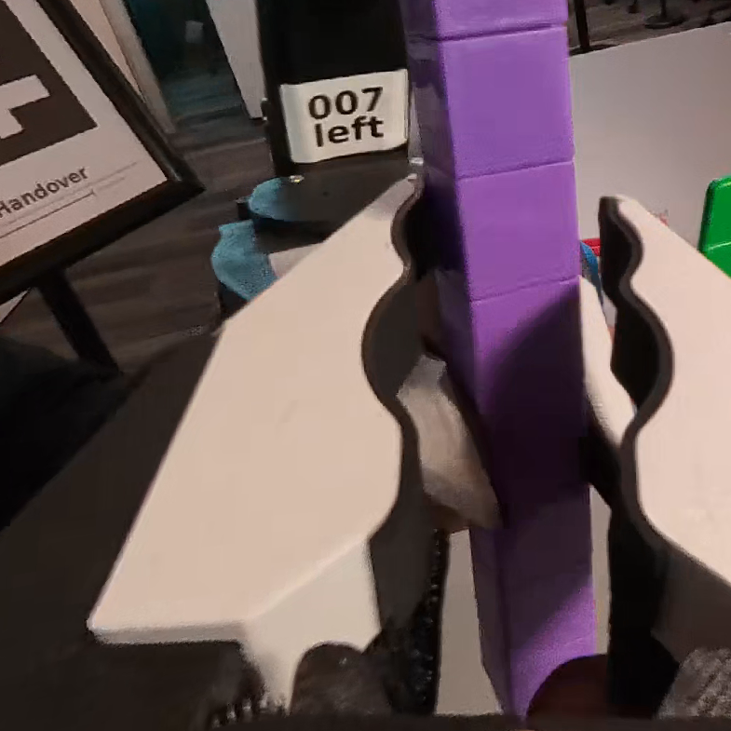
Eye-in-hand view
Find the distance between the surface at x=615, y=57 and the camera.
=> 72.8 centimeters
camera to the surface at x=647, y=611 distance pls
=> 7.5 centimeters
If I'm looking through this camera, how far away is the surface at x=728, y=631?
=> 6.5 centimeters
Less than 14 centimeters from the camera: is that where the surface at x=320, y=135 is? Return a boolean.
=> false
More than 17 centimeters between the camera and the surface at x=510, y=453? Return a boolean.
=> false
